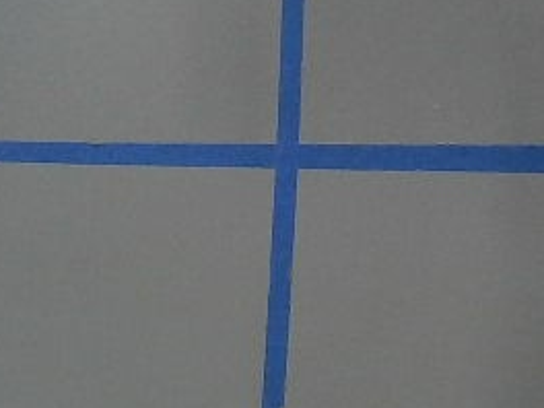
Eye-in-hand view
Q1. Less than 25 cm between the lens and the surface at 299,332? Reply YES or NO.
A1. NO.

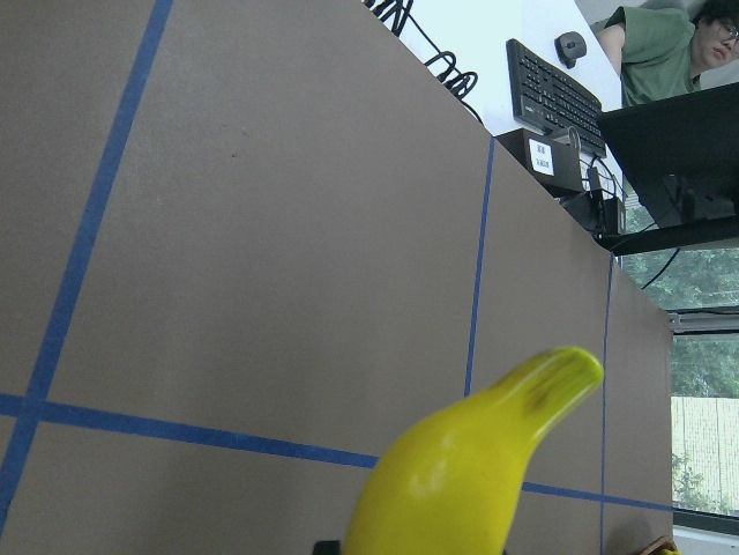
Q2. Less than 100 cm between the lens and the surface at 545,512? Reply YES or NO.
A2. YES.

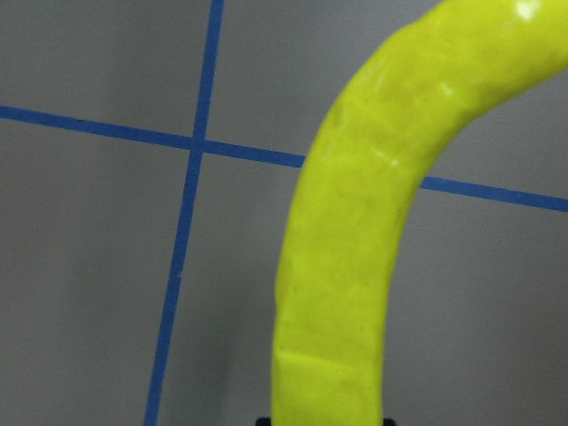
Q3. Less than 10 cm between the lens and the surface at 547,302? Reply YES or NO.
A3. NO.

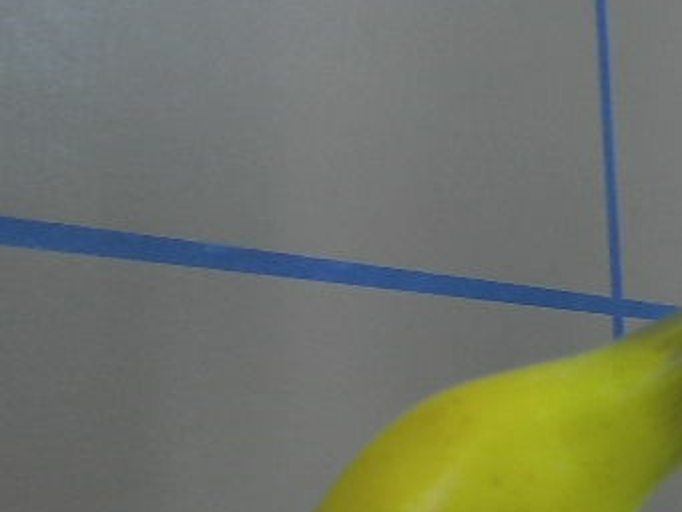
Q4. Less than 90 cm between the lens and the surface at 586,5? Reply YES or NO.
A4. YES.

